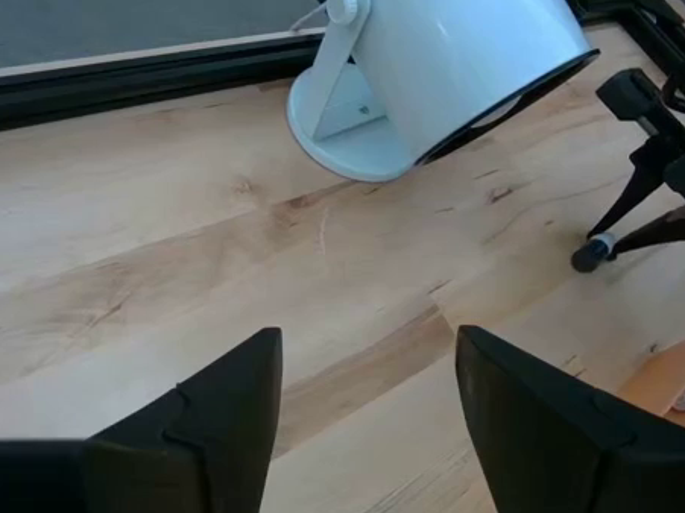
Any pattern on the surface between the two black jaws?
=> wood grain with darker streaks
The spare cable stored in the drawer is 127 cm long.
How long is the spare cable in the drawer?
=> The spare cable is 127 cm long.
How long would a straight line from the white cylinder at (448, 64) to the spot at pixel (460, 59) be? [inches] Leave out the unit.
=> 0.2
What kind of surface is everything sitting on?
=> It's a light wood or wood-look surface.
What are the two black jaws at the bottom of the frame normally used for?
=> gripping and picking up objects
